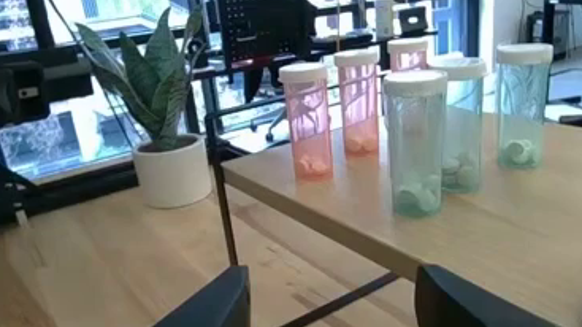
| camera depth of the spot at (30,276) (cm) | 52 |
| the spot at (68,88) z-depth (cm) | 60 |
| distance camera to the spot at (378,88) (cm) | 32 |
